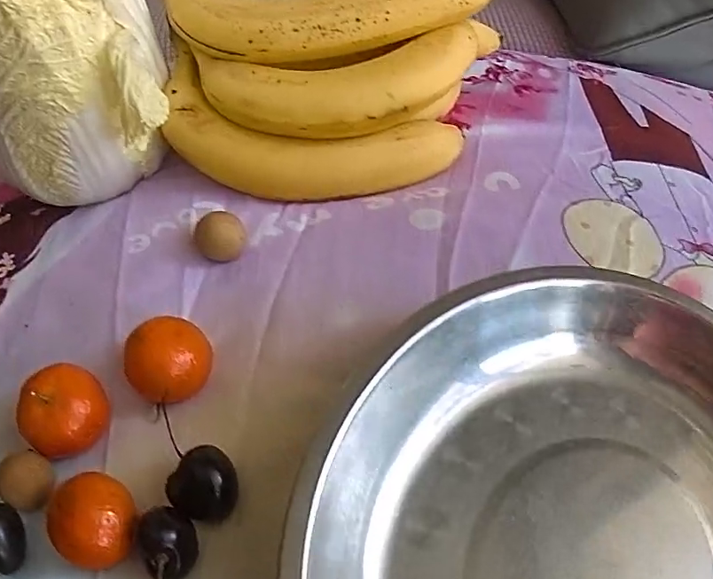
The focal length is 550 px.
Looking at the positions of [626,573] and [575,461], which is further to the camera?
[575,461]

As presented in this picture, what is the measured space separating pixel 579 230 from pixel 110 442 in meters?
0.247

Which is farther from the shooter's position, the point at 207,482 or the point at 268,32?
the point at 268,32

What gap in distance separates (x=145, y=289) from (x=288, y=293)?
2.79 inches

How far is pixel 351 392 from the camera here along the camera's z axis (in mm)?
181

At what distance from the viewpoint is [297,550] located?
5.76 inches

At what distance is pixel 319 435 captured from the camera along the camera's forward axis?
0.171m

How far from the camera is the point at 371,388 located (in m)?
0.182

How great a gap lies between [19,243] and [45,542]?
19.8 cm

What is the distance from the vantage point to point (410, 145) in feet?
0.959

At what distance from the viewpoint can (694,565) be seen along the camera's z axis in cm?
16.4

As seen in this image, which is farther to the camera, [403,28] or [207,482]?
[403,28]

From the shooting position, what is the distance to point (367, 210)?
0.285 m

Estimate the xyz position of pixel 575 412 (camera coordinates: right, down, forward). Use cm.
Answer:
(9.1, 4.4, 20.7)

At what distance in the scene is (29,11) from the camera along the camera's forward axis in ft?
0.631

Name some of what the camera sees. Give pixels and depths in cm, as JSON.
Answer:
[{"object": "steel bowl", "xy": [325, 525], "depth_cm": 15.6}]

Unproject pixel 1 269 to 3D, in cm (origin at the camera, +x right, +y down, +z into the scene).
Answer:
(-21.0, -2.4, 28.0)

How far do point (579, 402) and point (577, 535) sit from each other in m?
0.055
